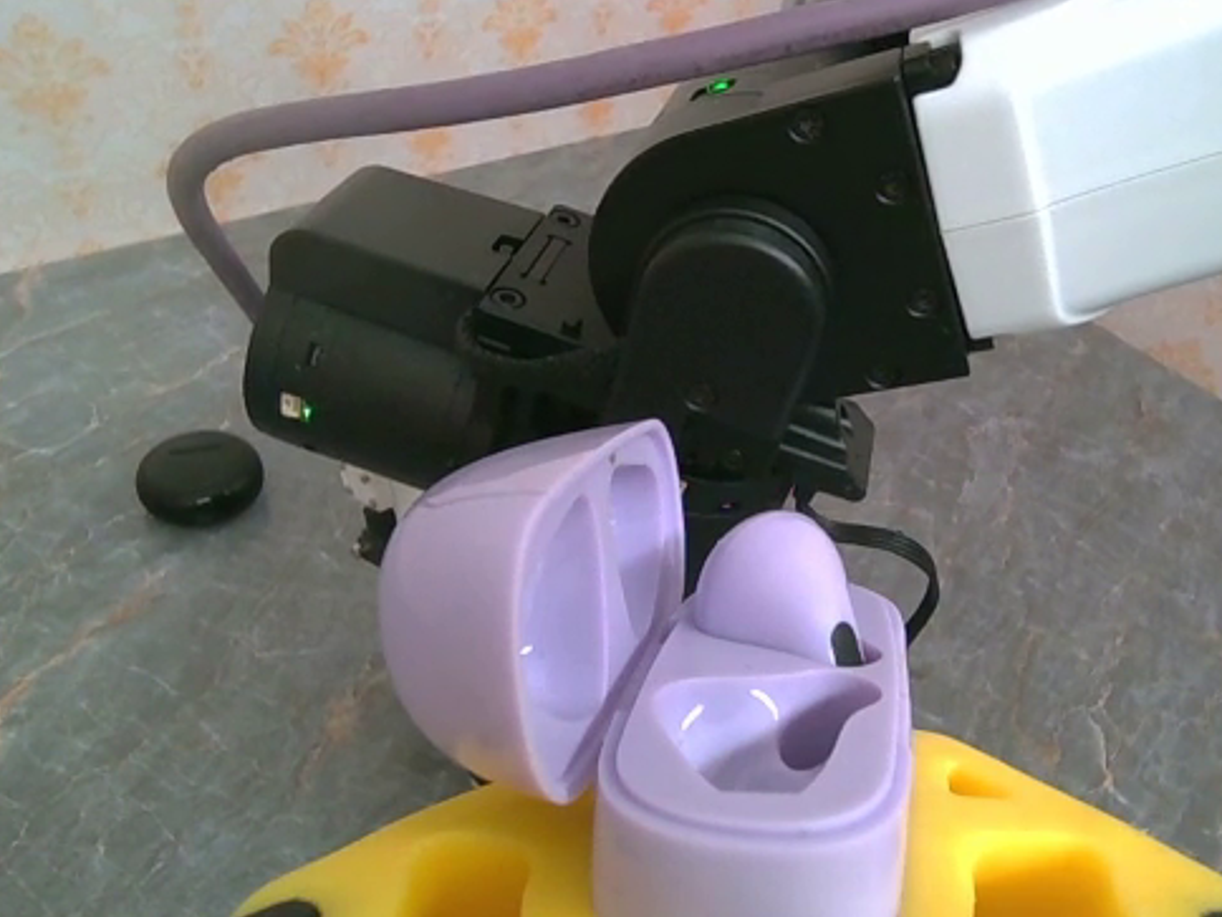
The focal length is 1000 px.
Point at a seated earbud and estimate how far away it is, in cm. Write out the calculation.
Pixel: (776, 572)
Edges: (705, 563), (850, 598)
Apparent size = √((850 − 705)² + (598 − 563)²) = 149 px
Physical size ≈ 1.2 cm
Depth = focal length × physical size ÷ apparent size = 1000 × 1.2 ÷ 149 = 8.1 cm
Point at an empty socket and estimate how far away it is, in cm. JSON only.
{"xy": [753, 726], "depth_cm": 7.1}
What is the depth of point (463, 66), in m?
0.662
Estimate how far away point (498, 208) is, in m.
0.232
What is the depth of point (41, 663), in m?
0.363
